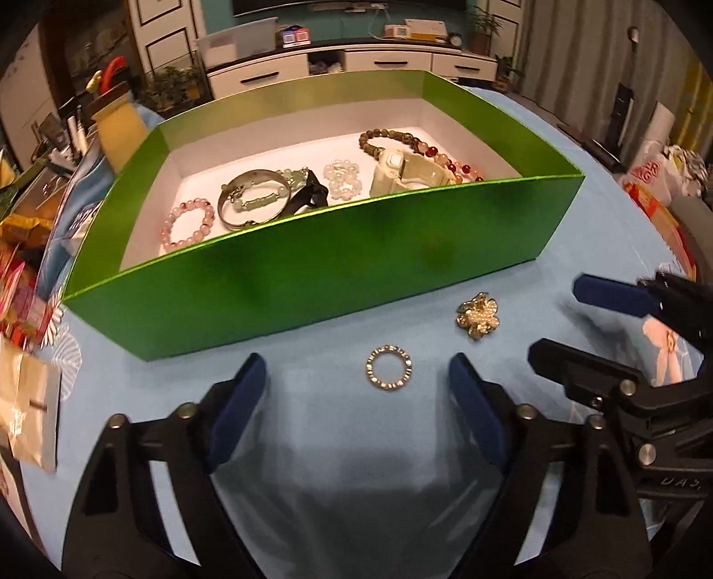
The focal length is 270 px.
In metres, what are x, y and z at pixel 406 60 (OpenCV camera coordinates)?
(0.332, -1.459, 1.345)

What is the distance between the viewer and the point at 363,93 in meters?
0.223

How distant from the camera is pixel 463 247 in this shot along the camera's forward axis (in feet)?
0.403

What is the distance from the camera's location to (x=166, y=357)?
0.130 meters

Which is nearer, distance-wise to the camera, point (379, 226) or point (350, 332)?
point (379, 226)

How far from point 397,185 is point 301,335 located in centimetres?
10.1

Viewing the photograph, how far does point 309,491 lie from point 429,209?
12.8 cm

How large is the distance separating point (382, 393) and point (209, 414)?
0.259 ft

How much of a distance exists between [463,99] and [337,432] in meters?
0.252

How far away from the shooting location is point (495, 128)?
6.29 inches

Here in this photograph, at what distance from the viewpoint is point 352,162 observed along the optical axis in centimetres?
22.7

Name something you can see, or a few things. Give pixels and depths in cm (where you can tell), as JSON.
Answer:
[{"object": "green box", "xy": [312, 262], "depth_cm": 10.1}, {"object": "brooch", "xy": [477, 314], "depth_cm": 12.8}, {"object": "ring", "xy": [389, 367]}]

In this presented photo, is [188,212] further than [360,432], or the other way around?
[188,212]

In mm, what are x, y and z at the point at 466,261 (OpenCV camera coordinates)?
(57, -11, 134)

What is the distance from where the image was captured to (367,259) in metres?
0.109

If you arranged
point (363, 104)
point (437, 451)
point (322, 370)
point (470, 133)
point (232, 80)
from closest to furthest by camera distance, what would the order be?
point (437, 451) < point (322, 370) < point (470, 133) < point (363, 104) < point (232, 80)

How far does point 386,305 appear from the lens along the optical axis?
14.8cm

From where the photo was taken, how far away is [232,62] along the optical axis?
1083mm
